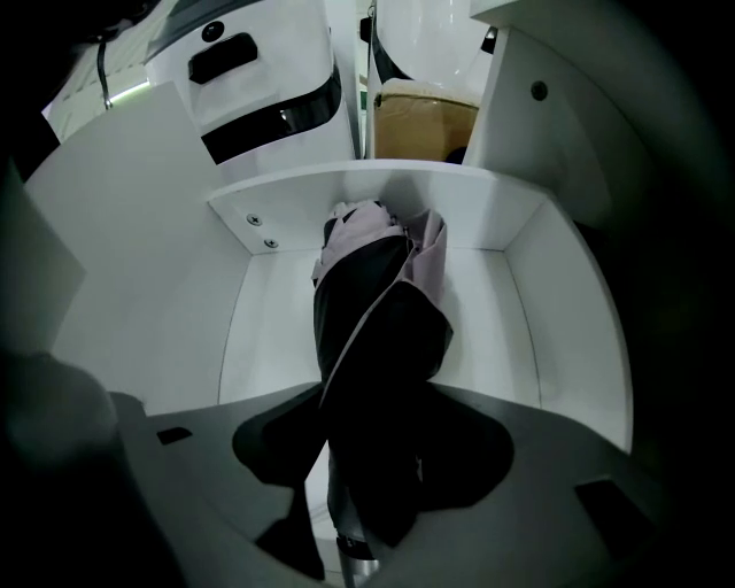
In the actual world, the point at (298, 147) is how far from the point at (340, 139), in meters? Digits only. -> 0.106
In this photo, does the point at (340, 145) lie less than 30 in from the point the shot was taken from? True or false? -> True
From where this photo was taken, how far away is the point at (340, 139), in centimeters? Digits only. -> 34.3
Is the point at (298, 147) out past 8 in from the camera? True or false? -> True
